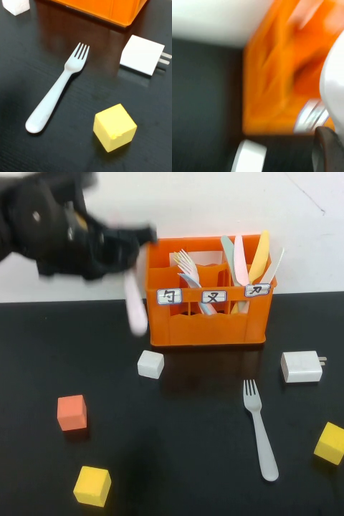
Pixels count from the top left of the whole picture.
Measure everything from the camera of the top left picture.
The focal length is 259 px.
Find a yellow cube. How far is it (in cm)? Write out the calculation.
Position in the image: (114, 127)
Edges: (105, 109), (123, 145)
Size in the image = √((123 − 105)² + (145 − 109)²) = 40 px
Physical size ≈ 4.8 cm
Distance = focal length × physical size / size in the image = 259 × 4.8 / 40 = 31.1 cm
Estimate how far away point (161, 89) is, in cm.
37.1
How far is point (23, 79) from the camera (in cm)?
36.6
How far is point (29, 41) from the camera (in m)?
0.41
